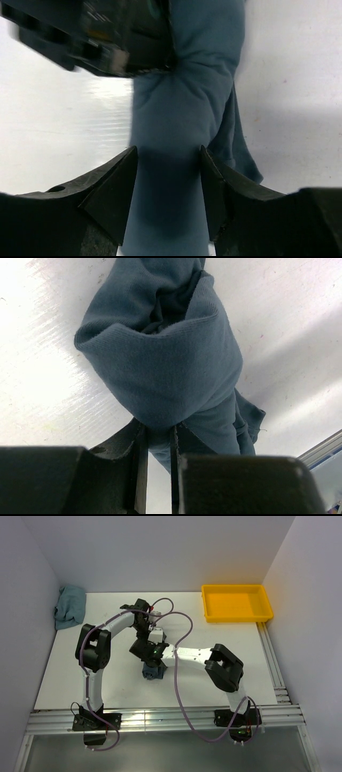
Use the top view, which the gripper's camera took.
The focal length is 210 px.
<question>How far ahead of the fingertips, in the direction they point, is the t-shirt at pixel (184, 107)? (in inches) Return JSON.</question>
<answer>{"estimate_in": 1}</answer>
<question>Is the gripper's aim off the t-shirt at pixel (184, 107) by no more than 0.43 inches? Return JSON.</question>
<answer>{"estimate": false}</answer>
